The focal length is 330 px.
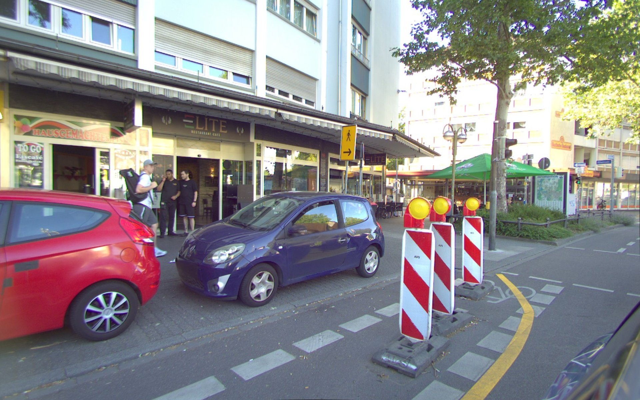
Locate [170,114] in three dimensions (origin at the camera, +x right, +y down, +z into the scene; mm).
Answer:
(-4024, -2184, 9165)

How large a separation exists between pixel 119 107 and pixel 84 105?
730 millimetres

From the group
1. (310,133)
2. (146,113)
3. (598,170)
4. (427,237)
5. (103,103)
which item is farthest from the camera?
(598,170)

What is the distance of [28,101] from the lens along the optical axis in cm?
718

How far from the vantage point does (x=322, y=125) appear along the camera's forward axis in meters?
10.00

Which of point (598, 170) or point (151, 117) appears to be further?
point (598, 170)

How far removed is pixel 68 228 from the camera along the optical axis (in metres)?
3.19

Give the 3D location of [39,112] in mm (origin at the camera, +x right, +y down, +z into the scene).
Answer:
(-6121, -1784, 7325)

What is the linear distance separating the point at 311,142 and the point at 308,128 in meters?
1.52

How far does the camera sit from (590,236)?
11245mm

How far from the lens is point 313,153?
13.8 metres

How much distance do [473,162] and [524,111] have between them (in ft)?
63.7

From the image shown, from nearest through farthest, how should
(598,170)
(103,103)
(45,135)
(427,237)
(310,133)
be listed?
(45,135) → (103,103) → (427,237) → (310,133) → (598,170)

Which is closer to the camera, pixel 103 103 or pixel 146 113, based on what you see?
pixel 103 103

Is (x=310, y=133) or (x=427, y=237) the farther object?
(x=310, y=133)

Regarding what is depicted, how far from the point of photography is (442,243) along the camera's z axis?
32.0 feet

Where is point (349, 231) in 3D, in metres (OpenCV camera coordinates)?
(0.57, 0.58, 5.55)

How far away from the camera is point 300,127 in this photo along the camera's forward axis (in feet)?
39.2

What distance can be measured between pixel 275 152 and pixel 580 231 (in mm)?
11248

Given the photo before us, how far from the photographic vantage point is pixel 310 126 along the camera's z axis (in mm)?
11726

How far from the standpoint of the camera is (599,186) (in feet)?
109

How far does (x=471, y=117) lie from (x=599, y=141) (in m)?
13.6

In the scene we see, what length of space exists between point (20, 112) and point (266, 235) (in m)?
6.66
